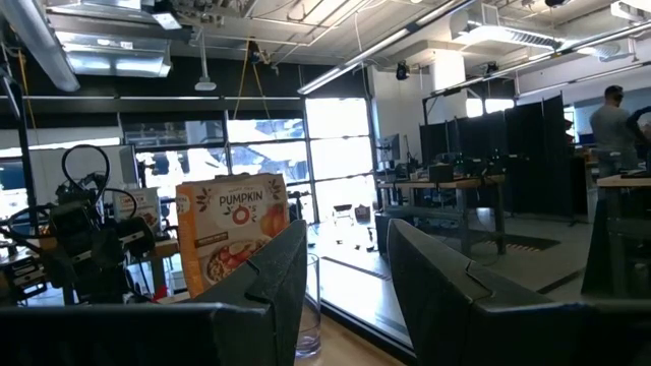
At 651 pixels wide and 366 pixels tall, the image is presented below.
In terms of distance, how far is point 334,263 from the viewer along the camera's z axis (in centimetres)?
408.3

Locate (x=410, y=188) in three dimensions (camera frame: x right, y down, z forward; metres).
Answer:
(1.148, 0.073, 4.459)

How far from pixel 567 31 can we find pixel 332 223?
477.2 cm

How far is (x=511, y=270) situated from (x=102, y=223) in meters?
3.462

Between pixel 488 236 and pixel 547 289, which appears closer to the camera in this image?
pixel 547 289

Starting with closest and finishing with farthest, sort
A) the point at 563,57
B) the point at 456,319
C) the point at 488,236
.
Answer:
the point at 456,319
the point at 488,236
the point at 563,57

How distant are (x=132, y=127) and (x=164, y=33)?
62.53 inches

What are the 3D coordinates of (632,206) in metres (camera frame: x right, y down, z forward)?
(2.191, 0.169, 2.342)

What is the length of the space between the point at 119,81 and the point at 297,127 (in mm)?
2787

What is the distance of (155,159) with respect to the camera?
16.273 ft

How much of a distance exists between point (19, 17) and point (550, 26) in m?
6.496

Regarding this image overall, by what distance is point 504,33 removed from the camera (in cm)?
464.2

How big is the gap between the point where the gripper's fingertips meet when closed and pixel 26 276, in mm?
581

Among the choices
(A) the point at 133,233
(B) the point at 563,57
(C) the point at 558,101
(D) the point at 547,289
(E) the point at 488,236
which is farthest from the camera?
(B) the point at 563,57

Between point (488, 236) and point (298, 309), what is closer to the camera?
point (298, 309)

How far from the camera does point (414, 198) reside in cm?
444.2

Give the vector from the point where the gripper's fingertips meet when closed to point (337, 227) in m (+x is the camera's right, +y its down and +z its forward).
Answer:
(0.204, 0.735, 5.597)

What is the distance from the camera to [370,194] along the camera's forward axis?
18.354 feet

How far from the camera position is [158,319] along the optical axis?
0.035 meters

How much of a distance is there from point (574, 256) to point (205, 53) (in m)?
5.421

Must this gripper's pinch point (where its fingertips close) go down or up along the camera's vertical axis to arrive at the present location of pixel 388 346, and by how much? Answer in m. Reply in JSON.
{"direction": "down", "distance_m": 0.228}

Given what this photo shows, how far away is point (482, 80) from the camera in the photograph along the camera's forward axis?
230.28 inches

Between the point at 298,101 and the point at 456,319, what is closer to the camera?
the point at 456,319

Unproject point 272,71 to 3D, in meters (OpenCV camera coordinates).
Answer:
(-0.915, -1.942, 5.790)

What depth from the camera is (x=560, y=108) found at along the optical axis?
15.257 ft

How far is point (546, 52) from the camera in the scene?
5325 mm

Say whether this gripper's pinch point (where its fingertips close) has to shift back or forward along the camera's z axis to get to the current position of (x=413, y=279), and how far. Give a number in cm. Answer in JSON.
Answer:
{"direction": "back", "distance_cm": 2.4}
